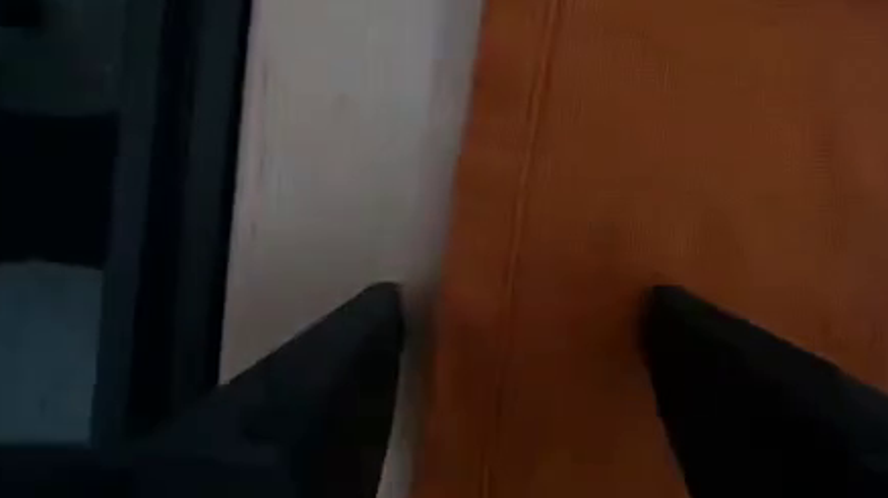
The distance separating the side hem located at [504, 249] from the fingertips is 1.3 cm.
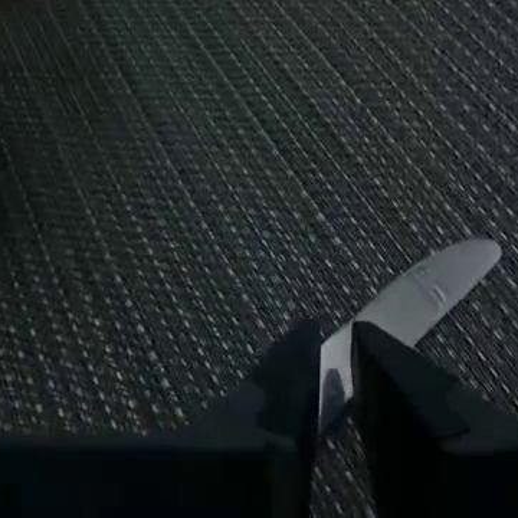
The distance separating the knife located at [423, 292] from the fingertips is 5.5 cm.
